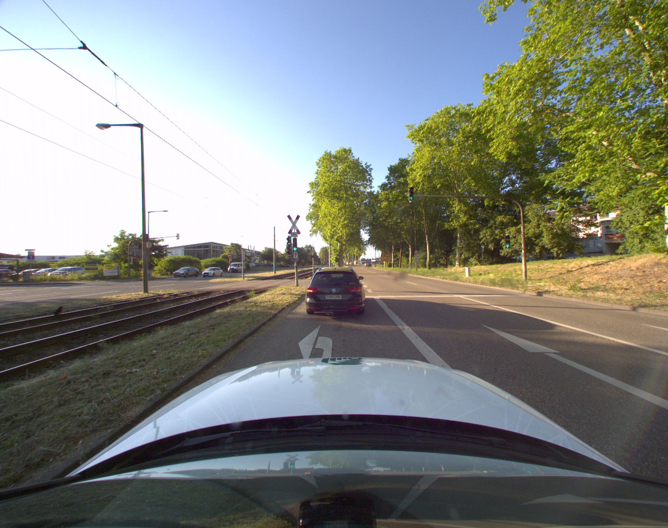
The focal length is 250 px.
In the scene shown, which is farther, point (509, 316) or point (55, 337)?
point (509, 316)

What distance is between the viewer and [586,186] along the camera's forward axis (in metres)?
17.2

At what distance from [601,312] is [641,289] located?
4.27 m

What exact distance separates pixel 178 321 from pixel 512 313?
32.4 feet

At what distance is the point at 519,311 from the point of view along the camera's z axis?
7.79m

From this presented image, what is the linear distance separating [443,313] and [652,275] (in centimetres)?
1043

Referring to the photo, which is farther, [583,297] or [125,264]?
[125,264]

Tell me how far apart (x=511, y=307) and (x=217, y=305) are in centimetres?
1048

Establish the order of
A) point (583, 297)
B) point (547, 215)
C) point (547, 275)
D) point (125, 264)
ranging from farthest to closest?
1. point (125, 264)
2. point (547, 215)
3. point (547, 275)
4. point (583, 297)

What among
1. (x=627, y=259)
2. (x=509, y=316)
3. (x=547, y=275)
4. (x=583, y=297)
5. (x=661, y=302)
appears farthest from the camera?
(x=547, y=275)

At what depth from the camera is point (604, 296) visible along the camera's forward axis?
944 cm

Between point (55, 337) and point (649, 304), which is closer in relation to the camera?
point (55, 337)

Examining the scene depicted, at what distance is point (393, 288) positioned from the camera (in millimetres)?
15542

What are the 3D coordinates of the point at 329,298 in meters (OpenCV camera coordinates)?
(-0.25, 0.97, 6.83)

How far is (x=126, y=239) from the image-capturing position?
128 feet

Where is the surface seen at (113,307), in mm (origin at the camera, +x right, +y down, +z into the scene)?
(-9413, 1864, 10454)

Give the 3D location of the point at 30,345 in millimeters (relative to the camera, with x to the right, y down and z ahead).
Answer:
(-6258, 1649, 5067)

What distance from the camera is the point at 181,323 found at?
6877 mm

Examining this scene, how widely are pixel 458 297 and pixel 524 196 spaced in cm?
2403

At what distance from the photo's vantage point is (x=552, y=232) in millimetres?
23324

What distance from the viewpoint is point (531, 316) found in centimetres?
695

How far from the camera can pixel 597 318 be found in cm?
669

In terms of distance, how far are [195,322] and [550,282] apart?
1629 cm
